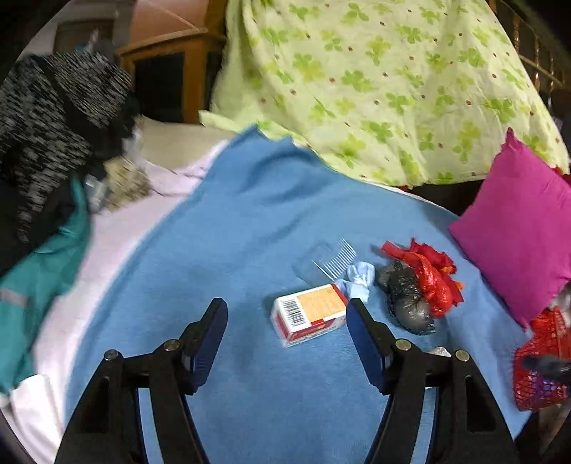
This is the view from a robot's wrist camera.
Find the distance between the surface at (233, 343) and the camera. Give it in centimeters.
24.3

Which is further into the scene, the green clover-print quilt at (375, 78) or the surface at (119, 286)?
green clover-print quilt at (375, 78)

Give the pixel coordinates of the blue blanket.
(232, 250)

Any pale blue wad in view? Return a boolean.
True

